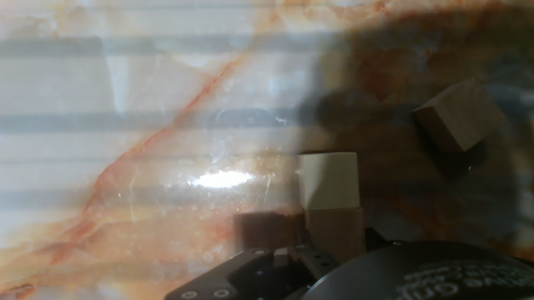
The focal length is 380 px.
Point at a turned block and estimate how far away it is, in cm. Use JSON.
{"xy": [335, 225], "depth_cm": 19.0}
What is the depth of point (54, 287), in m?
0.227
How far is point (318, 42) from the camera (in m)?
0.229
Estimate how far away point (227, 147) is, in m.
0.228
